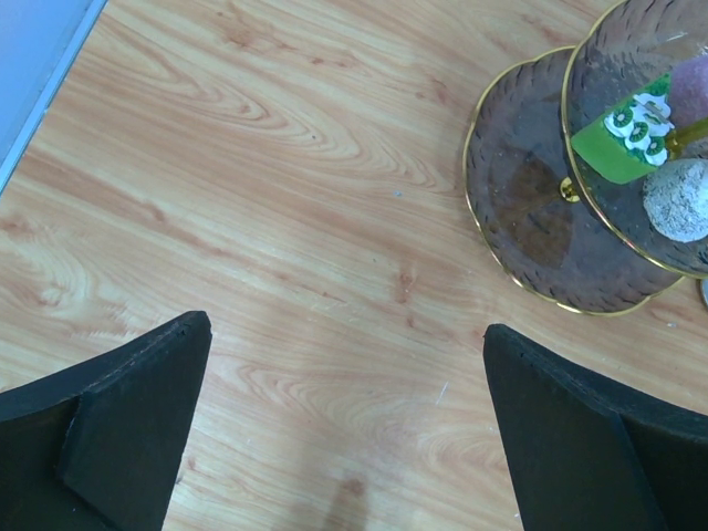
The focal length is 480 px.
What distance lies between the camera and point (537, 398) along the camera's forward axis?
106 mm

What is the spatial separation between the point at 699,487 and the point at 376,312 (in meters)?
0.348

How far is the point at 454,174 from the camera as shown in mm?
431

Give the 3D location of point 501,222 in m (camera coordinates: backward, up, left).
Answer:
(-0.410, 0.036, -0.126)

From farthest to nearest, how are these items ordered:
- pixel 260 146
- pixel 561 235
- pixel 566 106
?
pixel 561 235, pixel 260 146, pixel 566 106

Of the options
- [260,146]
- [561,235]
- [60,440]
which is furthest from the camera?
[561,235]

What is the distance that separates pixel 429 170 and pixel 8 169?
34.3 centimetres

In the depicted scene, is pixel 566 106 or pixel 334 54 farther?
pixel 334 54

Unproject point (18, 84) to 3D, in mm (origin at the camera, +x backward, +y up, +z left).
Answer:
(-374, 144, 268)

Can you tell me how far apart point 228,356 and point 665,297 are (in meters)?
0.408

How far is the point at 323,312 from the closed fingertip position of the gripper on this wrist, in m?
0.249

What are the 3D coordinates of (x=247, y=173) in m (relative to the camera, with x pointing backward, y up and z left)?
(-0.399, 0.077, 0.089)

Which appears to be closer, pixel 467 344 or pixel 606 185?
pixel 606 185

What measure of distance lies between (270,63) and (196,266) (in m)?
0.186

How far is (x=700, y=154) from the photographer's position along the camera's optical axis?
0.322 meters

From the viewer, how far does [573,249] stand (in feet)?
1.407

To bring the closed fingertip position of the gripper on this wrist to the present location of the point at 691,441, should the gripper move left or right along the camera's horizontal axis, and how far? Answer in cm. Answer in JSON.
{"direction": "right", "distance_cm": 4.6}

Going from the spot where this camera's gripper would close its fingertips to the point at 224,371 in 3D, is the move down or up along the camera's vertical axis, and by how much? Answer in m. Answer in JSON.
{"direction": "down", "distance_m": 0.064}

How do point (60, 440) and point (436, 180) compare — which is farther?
point (436, 180)

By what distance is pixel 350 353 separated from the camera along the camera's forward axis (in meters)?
0.396

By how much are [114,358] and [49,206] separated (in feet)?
1.090

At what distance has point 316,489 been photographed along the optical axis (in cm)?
37.9

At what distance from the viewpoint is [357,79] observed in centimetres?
42.5

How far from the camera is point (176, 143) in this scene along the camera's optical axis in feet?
1.283

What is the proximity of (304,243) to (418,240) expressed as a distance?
9.9cm

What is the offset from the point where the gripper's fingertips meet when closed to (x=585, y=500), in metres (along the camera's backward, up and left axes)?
(0.065, -0.022, -0.044)

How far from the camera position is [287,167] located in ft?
1.329
